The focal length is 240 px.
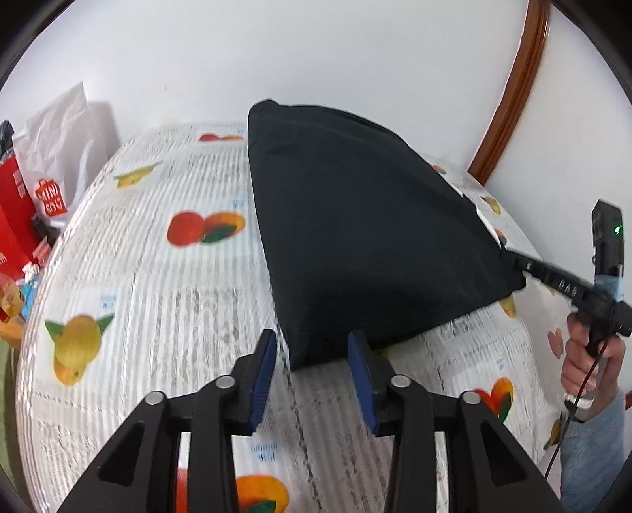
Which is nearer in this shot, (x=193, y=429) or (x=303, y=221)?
(x=193, y=429)

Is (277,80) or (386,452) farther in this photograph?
(277,80)

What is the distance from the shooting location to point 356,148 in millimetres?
252

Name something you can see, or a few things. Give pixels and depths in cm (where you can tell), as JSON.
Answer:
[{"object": "black garment", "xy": [367, 236], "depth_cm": 18.7}, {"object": "white paper bag", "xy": [59, 157]}]

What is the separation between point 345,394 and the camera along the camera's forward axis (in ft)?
0.508

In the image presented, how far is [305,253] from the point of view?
0.170 meters

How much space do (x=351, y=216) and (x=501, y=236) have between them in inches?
16.27

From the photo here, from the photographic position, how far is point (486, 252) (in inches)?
8.44

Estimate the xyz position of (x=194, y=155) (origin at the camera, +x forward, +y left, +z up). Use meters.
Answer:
(0.320, 0.189, 0.185)

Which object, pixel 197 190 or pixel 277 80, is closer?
pixel 197 190

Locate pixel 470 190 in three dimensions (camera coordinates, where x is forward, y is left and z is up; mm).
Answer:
(505, -403, 210)

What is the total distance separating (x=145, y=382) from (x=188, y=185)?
0.239m

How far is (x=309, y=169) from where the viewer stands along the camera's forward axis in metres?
0.223

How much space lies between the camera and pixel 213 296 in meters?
0.185

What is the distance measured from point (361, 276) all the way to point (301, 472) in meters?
0.139

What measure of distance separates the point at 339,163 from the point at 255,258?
130 millimetres

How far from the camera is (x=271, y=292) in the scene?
196mm

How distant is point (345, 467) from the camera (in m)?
0.120
